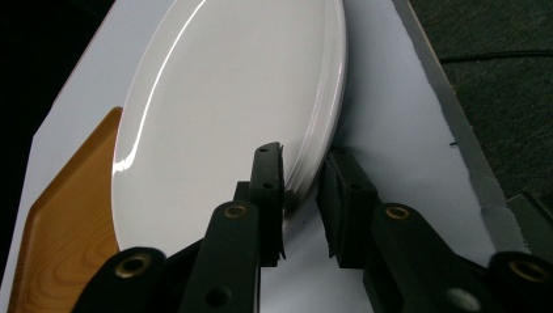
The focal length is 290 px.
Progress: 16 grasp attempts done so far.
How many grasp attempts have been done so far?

16 grasp attempts have been done so far.

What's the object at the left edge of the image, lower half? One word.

Tray

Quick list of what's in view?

White plate, wooden tray, black gripper fingers, white sheet, dark carpet

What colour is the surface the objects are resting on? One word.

White

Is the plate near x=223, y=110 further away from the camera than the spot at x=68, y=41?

No.

